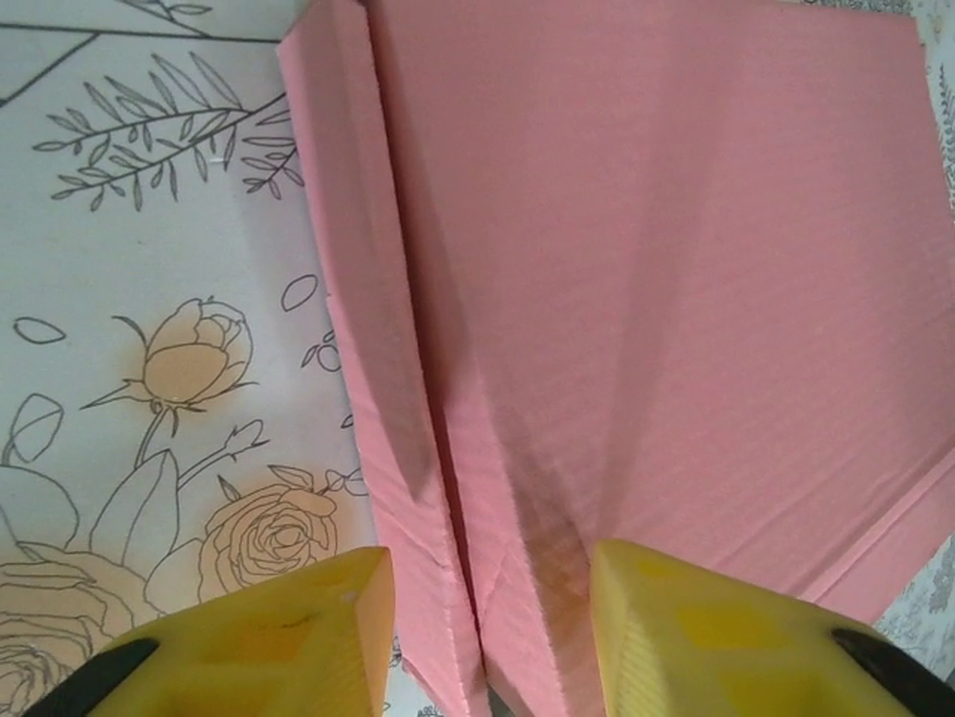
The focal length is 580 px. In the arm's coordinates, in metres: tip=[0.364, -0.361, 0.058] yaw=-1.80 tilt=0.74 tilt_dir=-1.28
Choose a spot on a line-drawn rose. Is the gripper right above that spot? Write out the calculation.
Line-drawn rose: at (276, 529)
Where the gripper would land: (493, 572)
Offset right in the picture: about -0.022 m
Offset up in the picture: about 0.001 m
Picture right, in the arm's axes = (cos(yaw), sin(yaw)) = (cos(-1.80), sin(-1.80)) = (-0.227, -0.974)
Picture up, in the arm's axes = (-sin(yaw), cos(yaw)) = (0.974, -0.227)
Move = offset right * picture right + offset up * picture up = -0.022 * (-0.227, -0.974) + 0.001 * (0.974, -0.227) = (0.006, 0.021) m
Target = tip + move = (0.364, -0.361) + (0.006, 0.021) = (0.370, -0.340) m
Length of the move = sqrt(0.006^2 + 0.021^2) = 0.022 m
Lined up (within 0.02 m)? 0.022 >= 0.02, so no
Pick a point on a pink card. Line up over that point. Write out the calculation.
Pink card: at (651, 317)
Where the gripper would land: (493, 572)
Offset right in the picture: about 0.034 m
Offset up in the picture: about 0.041 m
Picture right, in the arm's axes = (cos(yaw), sin(yaw)) = (cos(-1.80), sin(-1.80)) = (-0.227, -0.974)
Picture up, in the arm's axes = (-sin(yaw), cos(yaw)) = (0.974, -0.227)
Move = offset right * picture right + offset up * picture up = 0.034 * (-0.227, -0.974) + 0.041 * (0.974, -0.227) = (0.032, -0.042) m
Target = tip + move = (0.364, -0.361) + (0.032, -0.042) = (0.396, -0.403) m
Length of the move = sqrt(0.032^2 + (-0.042)^2) = 0.053 m
Lined up to begin with (within 0.02 m)? 0.053 >= 0.02, so no
